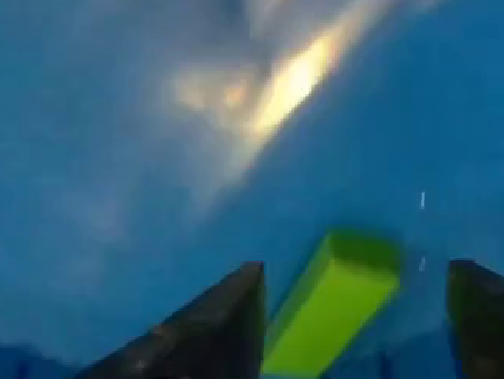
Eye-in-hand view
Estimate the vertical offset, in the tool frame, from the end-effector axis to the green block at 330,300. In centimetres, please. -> 3.5 down
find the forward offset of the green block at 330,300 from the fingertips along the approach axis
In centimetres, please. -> 5.1
